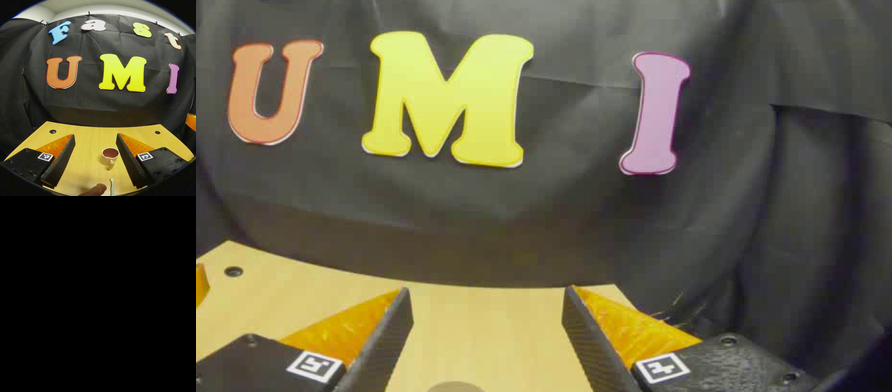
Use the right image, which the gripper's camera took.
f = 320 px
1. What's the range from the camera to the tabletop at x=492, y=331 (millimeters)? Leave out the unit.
523
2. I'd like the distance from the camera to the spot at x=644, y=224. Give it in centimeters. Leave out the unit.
68.9
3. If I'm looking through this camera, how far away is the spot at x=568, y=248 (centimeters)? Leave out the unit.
67.9
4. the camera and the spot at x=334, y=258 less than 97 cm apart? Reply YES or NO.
YES
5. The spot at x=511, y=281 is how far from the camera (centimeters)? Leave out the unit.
68.9
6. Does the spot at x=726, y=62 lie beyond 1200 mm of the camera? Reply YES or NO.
NO
